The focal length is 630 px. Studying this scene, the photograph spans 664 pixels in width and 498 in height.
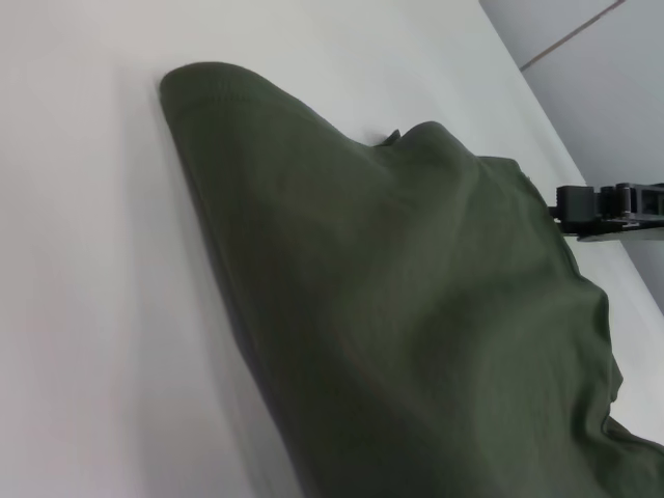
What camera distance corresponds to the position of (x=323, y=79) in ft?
1.179

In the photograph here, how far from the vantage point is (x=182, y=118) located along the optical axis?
253 mm

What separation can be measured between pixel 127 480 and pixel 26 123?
11.3cm

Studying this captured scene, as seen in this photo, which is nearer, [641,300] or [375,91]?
[375,91]

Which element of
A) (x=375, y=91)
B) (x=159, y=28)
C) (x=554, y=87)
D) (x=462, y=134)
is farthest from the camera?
(x=554, y=87)

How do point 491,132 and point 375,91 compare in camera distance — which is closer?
point 375,91

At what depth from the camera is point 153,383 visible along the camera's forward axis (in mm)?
193

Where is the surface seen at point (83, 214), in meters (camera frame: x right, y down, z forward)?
(-0.076, -0.013, 0.201)

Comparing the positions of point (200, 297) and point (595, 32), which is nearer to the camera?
point (200, 297)

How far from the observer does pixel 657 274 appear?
754 millimetres

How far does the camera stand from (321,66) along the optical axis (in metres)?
0.365

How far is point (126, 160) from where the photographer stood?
0.224 meters

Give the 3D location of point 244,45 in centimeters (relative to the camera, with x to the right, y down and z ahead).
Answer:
(-4.0, -10.4, 31.5)

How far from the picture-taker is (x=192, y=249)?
0.227 meters

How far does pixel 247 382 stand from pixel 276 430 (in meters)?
0.020

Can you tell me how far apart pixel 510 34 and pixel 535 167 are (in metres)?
0.261

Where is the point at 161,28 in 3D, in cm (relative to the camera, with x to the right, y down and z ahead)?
(-7.0, -9.6, 27.2)

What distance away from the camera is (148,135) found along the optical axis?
237 mm

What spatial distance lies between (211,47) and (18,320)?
0.552 feet

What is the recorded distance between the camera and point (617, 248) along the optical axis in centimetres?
68.0

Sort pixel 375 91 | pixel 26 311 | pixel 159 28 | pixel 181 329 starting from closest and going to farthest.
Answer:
pixel 26 311
pixel 181 329
pixel 159 28
pixel 375 91

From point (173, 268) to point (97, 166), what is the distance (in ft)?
0.138

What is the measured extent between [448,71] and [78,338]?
16.89 inches
